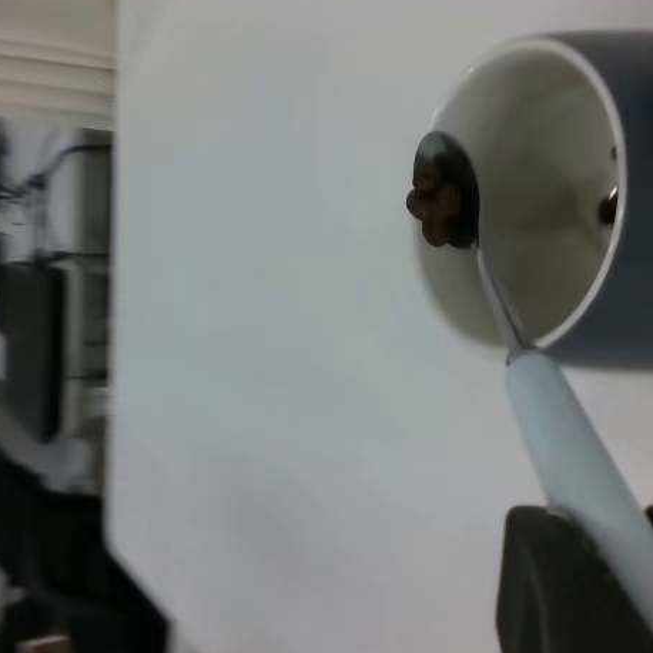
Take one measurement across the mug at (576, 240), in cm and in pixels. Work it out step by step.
True size ≈ 7.6 cm
Opposite edges: (576, 33), (576, 361)
Size in the image = 361 - 33 = 328 px
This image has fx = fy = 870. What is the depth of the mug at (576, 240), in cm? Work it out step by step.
Distance = focal length * true size / size in the image = 870 * 7.6 / 328 = 20.2 cm
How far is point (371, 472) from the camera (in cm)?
42.4
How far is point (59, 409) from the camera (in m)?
1.25
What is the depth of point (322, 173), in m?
0.46
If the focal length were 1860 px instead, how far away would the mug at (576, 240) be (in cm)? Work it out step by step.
Distance = focal length * true size / size in the image = 1860 * 7.6 / 328 = 43.1 cm
